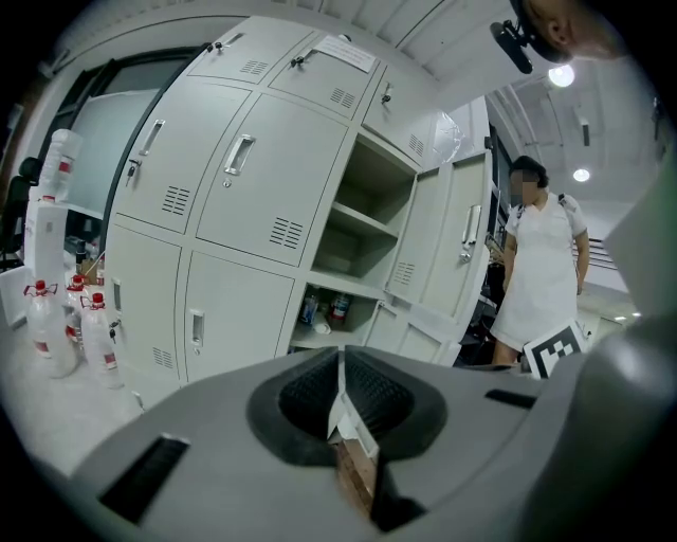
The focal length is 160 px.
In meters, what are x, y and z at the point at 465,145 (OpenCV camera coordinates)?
(0.767, -0.762, 0.666)

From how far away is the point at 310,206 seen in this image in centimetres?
37.9

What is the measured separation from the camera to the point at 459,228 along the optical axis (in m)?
0.319

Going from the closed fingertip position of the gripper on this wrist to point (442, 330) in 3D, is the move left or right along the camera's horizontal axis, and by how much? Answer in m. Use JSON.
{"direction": "right", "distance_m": 0.214}

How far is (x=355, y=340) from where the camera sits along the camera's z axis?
0.630m

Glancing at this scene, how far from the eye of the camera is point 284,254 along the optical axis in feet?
1.235

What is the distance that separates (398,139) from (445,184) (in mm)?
228

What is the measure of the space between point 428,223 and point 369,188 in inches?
18.40

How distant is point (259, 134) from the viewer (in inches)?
11.78

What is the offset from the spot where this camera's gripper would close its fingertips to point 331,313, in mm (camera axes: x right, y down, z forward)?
(-46, 149, 615)

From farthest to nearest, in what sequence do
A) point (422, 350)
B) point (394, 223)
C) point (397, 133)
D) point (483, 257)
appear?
point (394, 223) → point (397, 133) → point (422, 350) → point (483, 257)

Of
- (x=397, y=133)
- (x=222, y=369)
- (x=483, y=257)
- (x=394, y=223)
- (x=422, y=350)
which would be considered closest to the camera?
(x=483, y=257)

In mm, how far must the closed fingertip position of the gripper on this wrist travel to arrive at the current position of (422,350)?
313

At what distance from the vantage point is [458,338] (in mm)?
275

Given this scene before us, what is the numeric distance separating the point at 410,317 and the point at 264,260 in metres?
0.394

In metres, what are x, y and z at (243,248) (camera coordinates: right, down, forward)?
(-0.226, -0.052, 0.341)

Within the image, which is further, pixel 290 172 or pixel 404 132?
pixel 404 132

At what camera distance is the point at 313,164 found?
0.360 metres

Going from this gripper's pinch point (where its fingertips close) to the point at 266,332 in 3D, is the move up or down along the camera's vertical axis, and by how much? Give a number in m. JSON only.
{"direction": "down", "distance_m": 0.115}

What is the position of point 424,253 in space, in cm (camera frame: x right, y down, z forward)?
(22.8, -4.6, 39.8)

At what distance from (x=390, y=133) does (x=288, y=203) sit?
0.405m

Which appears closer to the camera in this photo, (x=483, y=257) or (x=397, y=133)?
(x=483, y=257)

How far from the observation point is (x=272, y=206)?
13.68 inches

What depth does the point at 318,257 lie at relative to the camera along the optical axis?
82.9cm

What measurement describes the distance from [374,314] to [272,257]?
0.356m

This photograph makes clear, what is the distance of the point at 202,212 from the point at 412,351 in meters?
0.603

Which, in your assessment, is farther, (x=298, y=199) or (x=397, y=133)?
(x=397, y=133)
